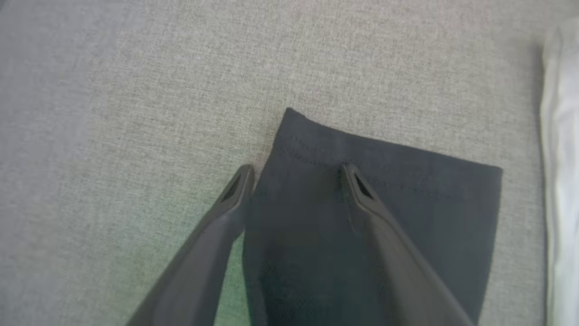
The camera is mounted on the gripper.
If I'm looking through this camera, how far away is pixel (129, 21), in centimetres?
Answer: 11.6 centimetres
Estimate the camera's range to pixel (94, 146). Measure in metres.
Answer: 0.107 metres
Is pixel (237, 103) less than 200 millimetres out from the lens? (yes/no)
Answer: yes
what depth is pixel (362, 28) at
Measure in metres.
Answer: 0.110 metres
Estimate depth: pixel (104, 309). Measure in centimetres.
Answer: 9.8 centimetres
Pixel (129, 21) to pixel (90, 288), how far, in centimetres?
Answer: 13.5 centimetres
